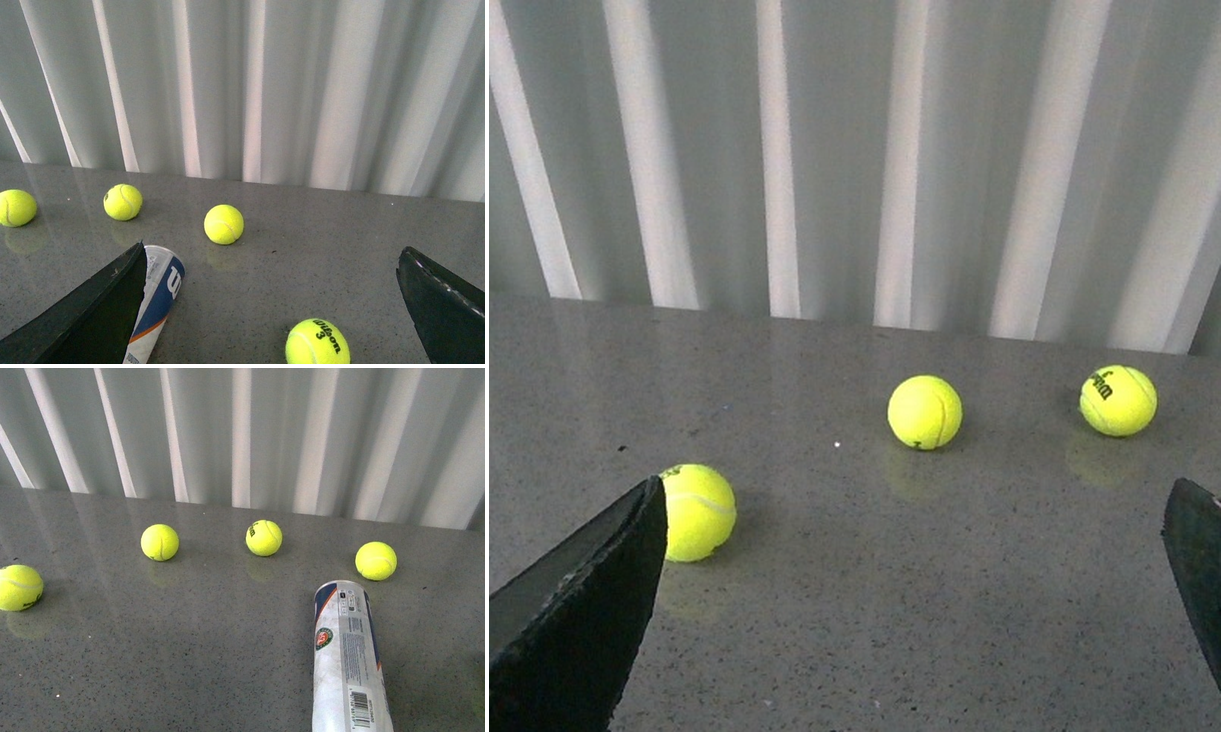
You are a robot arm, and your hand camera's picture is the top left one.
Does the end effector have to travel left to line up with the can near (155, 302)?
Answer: yes
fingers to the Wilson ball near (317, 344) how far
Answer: 24.6 cm
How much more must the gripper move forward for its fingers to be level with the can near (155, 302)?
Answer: 15.1 cm
